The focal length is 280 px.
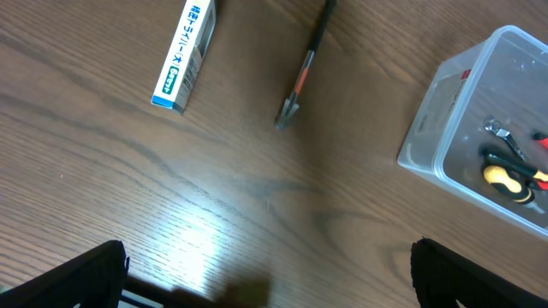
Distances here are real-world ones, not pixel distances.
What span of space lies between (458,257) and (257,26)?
34.6 centimetres

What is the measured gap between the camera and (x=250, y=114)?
0.358m

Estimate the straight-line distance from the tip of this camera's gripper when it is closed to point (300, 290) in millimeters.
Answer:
318

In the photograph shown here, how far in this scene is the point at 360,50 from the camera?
0.375 meters

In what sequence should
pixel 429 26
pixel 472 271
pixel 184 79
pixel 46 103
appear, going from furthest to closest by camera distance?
1. pixel 429 26
2. pixel 46 103
3. pixel 184 79
4. pixel 472 271

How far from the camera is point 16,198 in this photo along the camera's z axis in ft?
1.062

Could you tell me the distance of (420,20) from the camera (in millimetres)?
386

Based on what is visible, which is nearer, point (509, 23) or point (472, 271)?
point (472, 271)

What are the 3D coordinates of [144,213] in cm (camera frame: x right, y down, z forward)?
(-16.4, 7.3, 34.4)

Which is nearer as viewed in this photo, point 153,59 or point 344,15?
point 153,59

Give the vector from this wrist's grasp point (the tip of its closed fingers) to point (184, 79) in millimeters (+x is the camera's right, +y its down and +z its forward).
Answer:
(-93, -111, 188)

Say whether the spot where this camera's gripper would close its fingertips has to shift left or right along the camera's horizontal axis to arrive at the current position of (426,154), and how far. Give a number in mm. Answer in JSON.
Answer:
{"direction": "right", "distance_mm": 181}

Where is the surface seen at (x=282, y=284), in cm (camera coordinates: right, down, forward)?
(0.8, 17.4, 37.1)

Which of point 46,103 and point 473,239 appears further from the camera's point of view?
point 473,239

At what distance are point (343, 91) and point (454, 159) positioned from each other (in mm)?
191

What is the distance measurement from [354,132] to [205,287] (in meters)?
0.284

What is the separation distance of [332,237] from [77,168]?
33.3 centimetres

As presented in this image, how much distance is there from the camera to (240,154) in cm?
35.7

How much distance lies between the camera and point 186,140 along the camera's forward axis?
0.348 meters

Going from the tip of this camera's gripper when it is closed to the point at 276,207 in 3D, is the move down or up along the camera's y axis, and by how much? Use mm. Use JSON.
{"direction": "down", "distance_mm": 36}

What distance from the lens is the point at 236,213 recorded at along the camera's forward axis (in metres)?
0.359

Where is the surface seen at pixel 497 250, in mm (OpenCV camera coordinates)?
(334, 144, 414)

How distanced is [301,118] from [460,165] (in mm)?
244

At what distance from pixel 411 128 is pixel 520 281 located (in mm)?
297

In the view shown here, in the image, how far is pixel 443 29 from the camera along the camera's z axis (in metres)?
0.391

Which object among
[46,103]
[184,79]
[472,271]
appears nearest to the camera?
[472,271]

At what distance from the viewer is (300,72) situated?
342 millimetres
